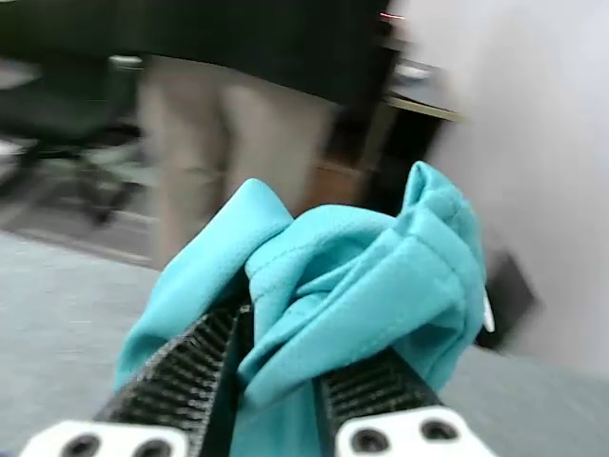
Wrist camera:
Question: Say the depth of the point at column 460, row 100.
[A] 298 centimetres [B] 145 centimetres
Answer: [B] 145 centimetres

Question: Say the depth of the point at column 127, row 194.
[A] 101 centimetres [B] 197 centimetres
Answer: [B] 197 centimetres

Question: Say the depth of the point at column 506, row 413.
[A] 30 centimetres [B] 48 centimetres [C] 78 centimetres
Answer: [B] 48 centimetres

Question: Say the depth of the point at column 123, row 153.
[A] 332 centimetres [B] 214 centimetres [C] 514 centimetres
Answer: [B] 214 centimetres

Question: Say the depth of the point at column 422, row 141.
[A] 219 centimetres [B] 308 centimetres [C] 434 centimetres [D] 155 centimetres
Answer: [D] 155 centimetres

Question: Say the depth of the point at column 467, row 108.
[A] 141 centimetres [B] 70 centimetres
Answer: [A] 141 centimetres

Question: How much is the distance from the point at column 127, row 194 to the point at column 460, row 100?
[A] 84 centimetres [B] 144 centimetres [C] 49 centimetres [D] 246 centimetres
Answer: [B] 144 centimetres

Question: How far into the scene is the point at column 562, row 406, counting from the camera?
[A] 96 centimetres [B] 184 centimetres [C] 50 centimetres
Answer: [C] 50 centimetres

